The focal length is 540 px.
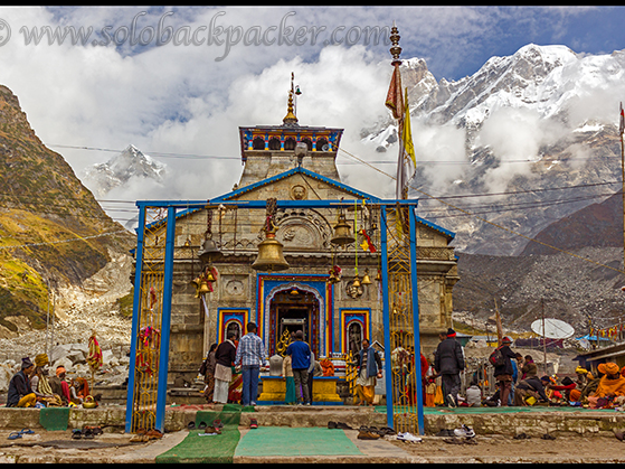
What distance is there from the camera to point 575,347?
5453cm

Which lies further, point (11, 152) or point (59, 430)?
point (11, 152)

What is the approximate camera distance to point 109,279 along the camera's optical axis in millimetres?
65752

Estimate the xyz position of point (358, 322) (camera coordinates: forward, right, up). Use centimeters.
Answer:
(2047, 172, -332)

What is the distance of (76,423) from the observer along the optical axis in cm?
928

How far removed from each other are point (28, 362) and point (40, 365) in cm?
93

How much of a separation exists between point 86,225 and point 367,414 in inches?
2885

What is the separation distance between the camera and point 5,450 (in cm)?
715

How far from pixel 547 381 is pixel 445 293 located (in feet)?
22.6

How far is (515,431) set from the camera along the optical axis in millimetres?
9234

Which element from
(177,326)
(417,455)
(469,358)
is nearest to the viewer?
(417,455)

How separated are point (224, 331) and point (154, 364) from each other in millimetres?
9929

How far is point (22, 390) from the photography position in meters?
10.5

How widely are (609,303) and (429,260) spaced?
62335 millimetres

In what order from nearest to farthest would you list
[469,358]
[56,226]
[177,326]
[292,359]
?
1. [292,359]
2. [177,326]
3. [469,358]
4. [56,226]

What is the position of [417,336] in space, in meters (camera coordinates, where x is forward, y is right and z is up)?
(9.43, 1.81, -1.76)

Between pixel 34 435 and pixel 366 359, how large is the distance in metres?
7.52

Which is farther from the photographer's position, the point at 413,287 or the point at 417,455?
the point at 413,287

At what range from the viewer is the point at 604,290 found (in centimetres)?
7815

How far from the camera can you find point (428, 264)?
21.5m

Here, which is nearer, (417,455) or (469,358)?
(417,455)

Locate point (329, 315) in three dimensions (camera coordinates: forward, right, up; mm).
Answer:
(20387, 628, -3014)

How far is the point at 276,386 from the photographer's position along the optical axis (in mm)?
12957
